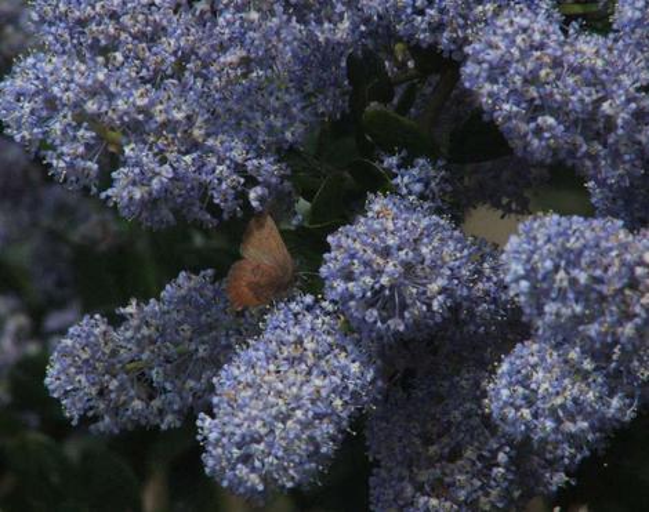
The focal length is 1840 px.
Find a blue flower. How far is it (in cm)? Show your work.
Position in the image: (286, 400)
Edges: (228, 487), (340, 318)
Span in pixels = sqrt((340 - 228)**2 + (487 - 318)**2) = 203 px
Real span ~ 3.9 cm
Depth = focal length * real span / span in pixels = 1840 * 3.9 / 203 = 35.3 cm
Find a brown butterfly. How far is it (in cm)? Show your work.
Position in the image: (260, 267)
Edges: (250, 307), (271, 217)
Span in pixels = sqrt((271 - 250)**2 + (307 - 217)**2) = 92 px
Real span ~ 1.8 cm
Depth = focal length * real span / span in pixels = 1840 * 1.8 / 92 = 36.0 cm
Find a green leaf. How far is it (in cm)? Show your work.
Position in the image: (396, 133)
Edges: (363, 116), (438, 153)
Span in pixels = sqrt((438 - 363)**2 + (153 - 116)**2) = 84 px
Real span ~ 1.7 cm
Depth = focal length * real span / span in pixels = 1840 * 1.7 / 84 = 37.2 cm
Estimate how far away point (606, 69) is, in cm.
34.8
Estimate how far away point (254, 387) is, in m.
0.350
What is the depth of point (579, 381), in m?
0.346
